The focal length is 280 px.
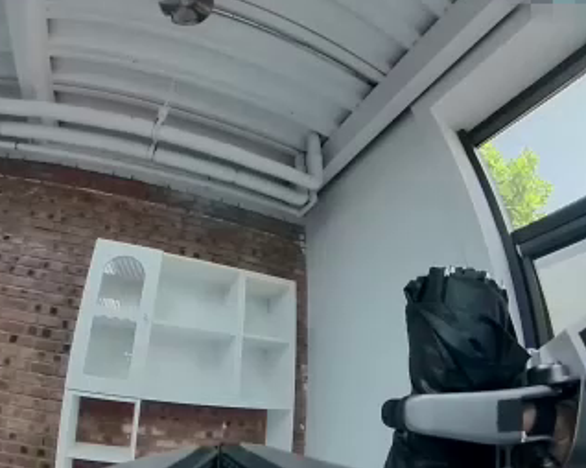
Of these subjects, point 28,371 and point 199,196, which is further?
point 199,196

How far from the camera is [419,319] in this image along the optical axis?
0.218 meters

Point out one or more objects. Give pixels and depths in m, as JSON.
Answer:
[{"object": "umbrella", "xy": [457, 343], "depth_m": 0.181}]

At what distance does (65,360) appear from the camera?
907mm

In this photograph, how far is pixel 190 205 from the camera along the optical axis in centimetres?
172.2

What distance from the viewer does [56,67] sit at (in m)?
1.206

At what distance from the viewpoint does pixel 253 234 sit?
1.873 m

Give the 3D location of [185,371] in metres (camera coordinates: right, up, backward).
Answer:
(-0.494, -0.650, -1.136)

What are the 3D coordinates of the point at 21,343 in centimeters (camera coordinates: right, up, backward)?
(-124.5, -46.1, -81.6)

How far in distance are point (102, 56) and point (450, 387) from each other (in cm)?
191.4

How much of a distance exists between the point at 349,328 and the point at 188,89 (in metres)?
1.676

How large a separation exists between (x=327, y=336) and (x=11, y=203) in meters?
2.050

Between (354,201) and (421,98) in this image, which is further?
(354,201)

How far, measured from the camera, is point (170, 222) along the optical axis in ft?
5.189

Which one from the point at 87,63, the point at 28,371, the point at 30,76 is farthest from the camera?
the point at 87,63

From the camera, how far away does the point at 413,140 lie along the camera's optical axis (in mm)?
1519

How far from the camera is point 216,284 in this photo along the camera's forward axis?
54.95 inches

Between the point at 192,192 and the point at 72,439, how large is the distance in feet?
5.159
